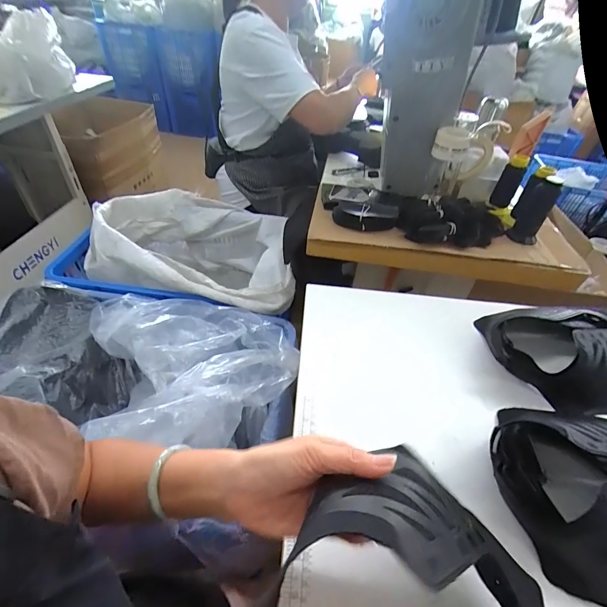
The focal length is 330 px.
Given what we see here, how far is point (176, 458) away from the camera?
0.958ft

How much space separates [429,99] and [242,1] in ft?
1.843

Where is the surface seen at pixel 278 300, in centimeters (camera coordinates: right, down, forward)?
(-5.7, -0.6, 75.9)

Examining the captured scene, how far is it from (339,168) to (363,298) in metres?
0.495

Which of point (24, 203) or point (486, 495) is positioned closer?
point (486, 495)

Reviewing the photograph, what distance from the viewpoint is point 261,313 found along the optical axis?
2.471 ft

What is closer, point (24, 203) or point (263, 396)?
point (263, 396)

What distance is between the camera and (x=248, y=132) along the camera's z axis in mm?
954

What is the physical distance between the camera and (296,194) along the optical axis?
1033 mm

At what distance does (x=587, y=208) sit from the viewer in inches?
52.76

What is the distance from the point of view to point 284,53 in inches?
31.42

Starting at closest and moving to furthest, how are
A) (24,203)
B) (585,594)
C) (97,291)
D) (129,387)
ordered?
(585,594), (129,387), (97,291), (24,203)

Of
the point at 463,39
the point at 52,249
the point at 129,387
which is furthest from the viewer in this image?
the point at 52,249

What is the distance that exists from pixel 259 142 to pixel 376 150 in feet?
1.143

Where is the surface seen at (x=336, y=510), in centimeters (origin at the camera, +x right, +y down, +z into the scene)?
(2.0, 12.6, 20.0)

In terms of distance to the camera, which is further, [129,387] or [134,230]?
[134,230]

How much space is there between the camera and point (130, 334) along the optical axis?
597mm

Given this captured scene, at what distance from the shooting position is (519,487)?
0.308m

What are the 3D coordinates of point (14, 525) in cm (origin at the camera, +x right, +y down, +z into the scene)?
(-14.1, 10.8, 16.1)

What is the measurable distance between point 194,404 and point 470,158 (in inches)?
29.42

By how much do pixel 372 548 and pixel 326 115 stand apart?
3.140 ft

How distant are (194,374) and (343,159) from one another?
693mm

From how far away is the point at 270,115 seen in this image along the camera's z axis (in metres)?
0.898
